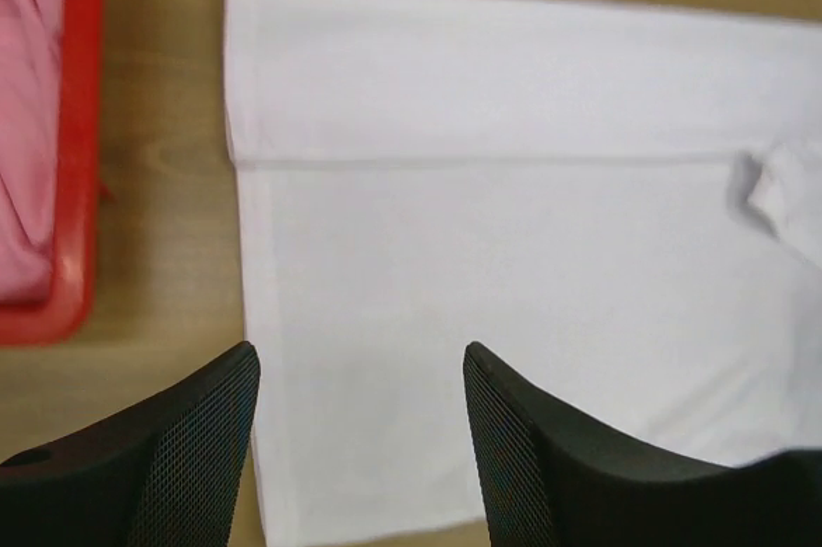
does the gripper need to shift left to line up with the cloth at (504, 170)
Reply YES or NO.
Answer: NO
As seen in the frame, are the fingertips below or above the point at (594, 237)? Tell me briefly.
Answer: The fingertips appear below the point at (594, 237) in the frame.
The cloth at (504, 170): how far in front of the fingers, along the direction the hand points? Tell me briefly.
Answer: 19.4 cm more.
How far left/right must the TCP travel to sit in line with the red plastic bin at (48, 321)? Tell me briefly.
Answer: Best guess: 12.5 cm left.
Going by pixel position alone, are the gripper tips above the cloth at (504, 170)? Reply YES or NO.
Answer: NO.
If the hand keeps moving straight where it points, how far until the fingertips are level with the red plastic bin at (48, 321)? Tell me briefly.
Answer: Approximately 4.6 cm.
